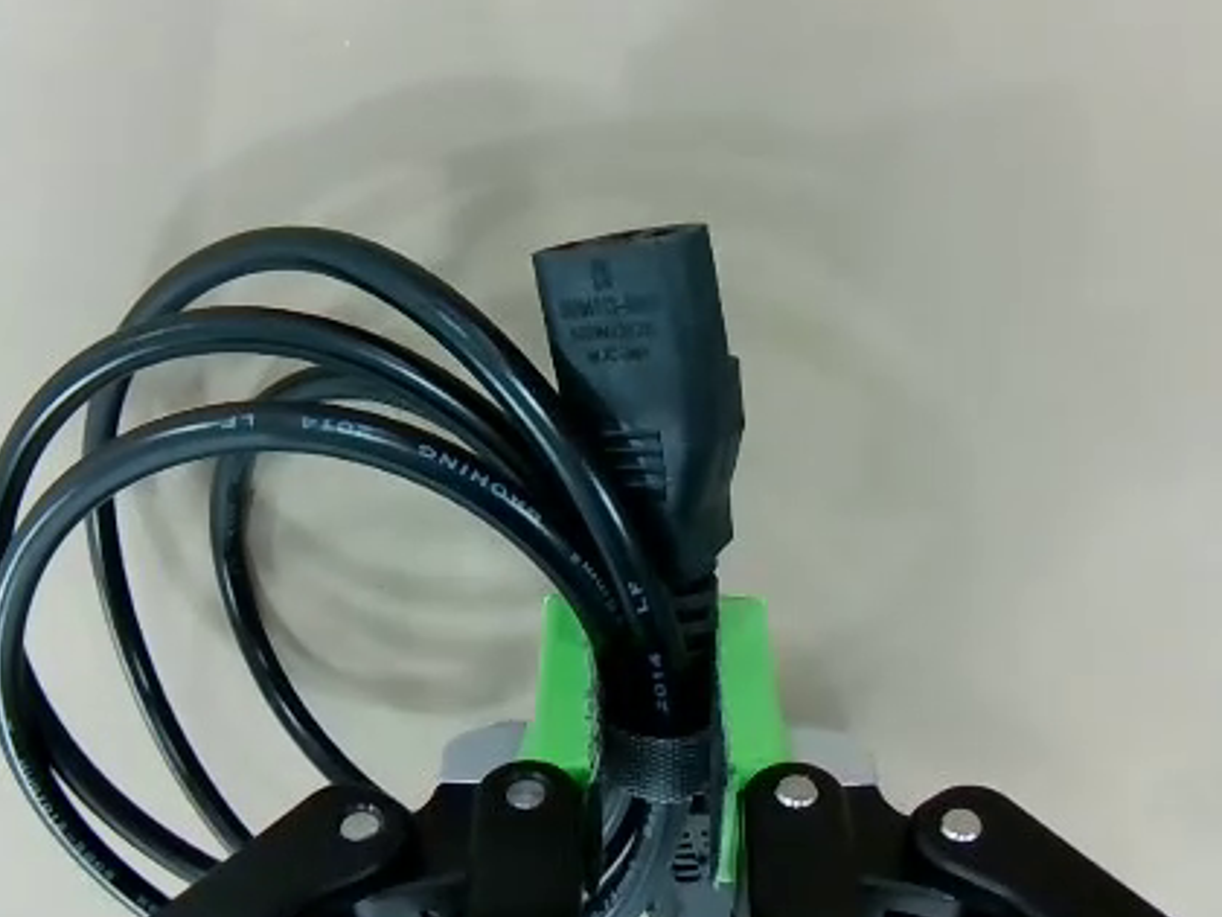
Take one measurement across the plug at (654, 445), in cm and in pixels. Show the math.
Physical size ≈ 1.8 cm
Edges: (603, 457), (742, 426)
Size in pixels = √((742 − 603)² + (457 − 426)²) = 142 px
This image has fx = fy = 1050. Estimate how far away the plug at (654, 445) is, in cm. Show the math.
Distance = focal length × physical size ÷ size in pixels = 1050 × 1.8 ÷ 142 = 13.3 cm
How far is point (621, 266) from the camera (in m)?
0.123
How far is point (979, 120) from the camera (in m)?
0.171
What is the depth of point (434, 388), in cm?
13.4
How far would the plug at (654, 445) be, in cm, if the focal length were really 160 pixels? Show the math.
Distance = focal length × physical size ÷ size in pixels = 160 × 1.8 ÷ 142 = 2.0 cm
